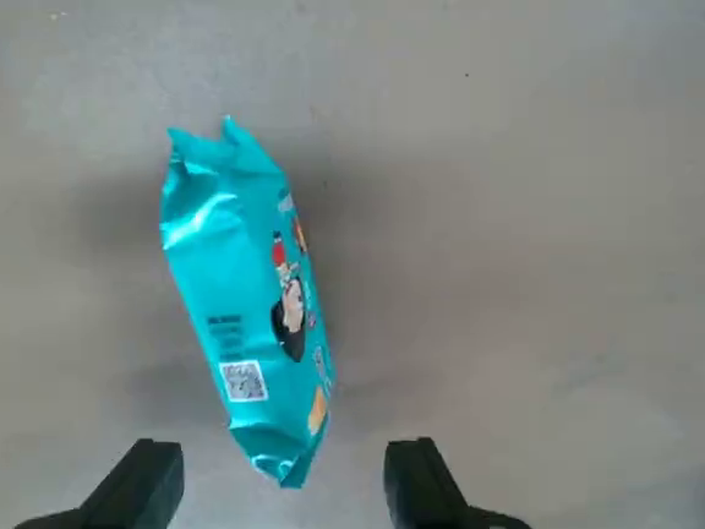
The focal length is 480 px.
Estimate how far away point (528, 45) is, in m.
0.185
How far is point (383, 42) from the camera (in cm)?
17.7
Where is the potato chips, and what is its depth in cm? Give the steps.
Position in the image: (246, 311)
Edges: (201, 137), (306, 477)
Apparent size = √((306 − 201)² + (477 − 137)²) = 356 px
Physical size ≈ 12.2 cm
Distance from the camera = focal length × physical size / apparent size = 480 × 12.2 / 356 = 16.4 cm
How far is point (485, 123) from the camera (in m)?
0.192
